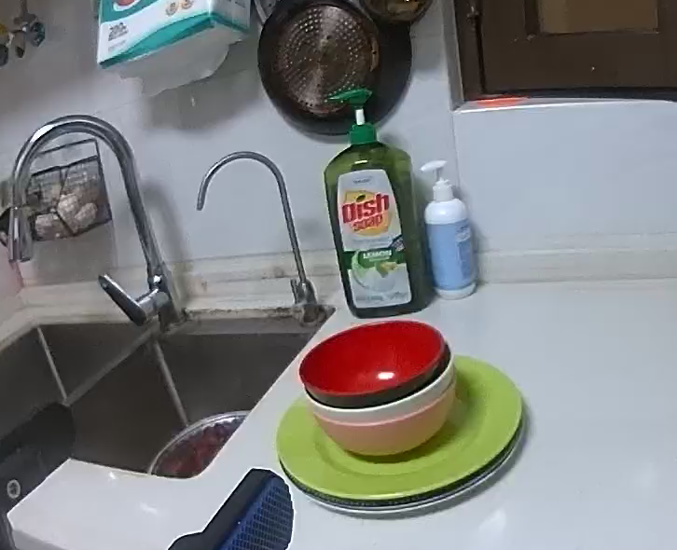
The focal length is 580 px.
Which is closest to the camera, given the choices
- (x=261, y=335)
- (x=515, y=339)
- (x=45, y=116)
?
(x=515, y=339)

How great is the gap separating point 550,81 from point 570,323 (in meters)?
0.335

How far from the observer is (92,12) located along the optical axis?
3.020 feet

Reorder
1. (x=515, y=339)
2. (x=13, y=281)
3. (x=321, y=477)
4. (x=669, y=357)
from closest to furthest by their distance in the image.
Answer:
(x=321, y=477) → (x=669, y=357) → (x=515, y=339) → (x=13, y=281)

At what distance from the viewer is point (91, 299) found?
1.128 meters

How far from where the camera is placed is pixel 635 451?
405 mm

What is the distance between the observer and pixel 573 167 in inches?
28.16

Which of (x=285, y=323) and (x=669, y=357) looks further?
(x=285, y=323)

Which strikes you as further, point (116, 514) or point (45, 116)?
point (45, 116)

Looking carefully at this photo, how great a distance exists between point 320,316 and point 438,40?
42.1cm

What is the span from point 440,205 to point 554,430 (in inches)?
14.30

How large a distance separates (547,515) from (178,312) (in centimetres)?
73.0

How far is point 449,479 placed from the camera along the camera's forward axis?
405mm

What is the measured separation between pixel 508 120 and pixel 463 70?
115 millimetres

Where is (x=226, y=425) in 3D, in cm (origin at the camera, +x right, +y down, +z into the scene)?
(-18.7, 23.2, 88.8)

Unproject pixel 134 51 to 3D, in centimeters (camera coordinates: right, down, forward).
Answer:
(-31.3, -31.4, 75.6)

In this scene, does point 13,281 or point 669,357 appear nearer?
point 669,357

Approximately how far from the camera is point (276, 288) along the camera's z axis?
939 mm

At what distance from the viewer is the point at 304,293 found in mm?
827

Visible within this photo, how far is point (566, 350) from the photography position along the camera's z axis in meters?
0.580

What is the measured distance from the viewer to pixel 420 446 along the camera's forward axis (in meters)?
0.473

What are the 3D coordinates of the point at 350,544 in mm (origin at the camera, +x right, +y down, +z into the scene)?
(0, 198, 396)

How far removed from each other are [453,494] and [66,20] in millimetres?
1059
